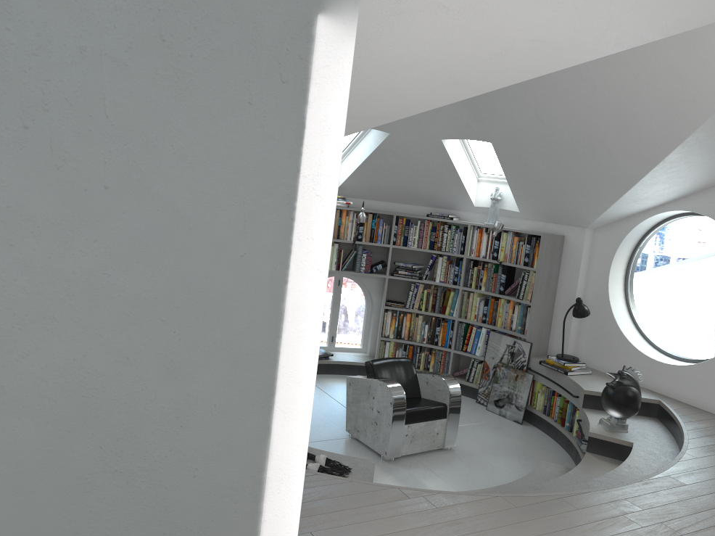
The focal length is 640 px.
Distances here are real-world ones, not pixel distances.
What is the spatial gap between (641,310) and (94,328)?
26.0m

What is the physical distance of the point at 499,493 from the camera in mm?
4088

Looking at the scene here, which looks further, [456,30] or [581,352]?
[581,352]

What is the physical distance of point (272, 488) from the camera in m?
2.43

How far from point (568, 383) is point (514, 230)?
5.89 feet

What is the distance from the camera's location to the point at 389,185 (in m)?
7.74

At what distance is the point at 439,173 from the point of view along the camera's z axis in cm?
737

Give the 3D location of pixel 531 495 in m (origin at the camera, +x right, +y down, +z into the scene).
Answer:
(0.99, 1.30, 3.72)

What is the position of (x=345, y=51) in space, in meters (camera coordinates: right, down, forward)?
(-0.04, -0.77, 2.28)

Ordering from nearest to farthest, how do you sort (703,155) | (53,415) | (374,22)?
1. (53,415)
2. (374,22)
3. (703,155)

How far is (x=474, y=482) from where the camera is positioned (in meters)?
5.41

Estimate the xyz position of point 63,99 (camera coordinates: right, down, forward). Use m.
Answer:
(-0.86, -0.49, 1.86)

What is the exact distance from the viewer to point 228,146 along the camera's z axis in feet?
6.97

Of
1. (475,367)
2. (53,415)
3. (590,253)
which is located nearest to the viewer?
(53,415)

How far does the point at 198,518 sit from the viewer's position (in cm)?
230

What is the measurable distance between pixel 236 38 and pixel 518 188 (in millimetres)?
5370

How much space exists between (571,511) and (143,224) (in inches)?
111

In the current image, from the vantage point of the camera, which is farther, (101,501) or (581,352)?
(581,352)

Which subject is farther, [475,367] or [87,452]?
[475,367]

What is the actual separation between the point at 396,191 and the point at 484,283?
154cm

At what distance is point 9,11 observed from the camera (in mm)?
1755

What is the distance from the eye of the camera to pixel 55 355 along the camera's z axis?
6.47 feet

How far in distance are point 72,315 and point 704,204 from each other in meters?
5.69
